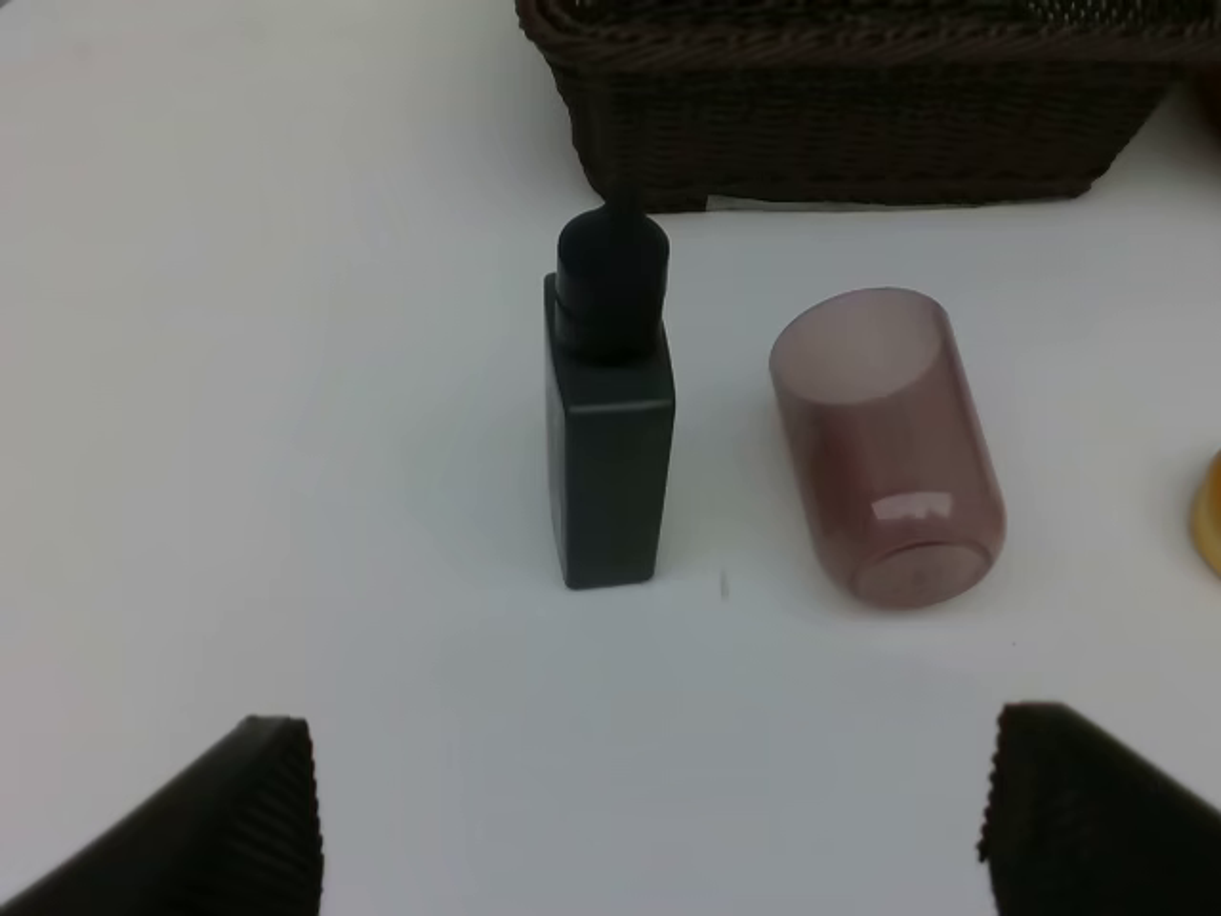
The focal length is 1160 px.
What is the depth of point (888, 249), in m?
0.530
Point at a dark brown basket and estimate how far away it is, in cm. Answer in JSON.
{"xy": [748, 100], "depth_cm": 47.2}
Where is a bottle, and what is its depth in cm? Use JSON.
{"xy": [607, 353], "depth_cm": 32.3}
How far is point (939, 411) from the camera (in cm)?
39.3
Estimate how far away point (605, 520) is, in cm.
37.6
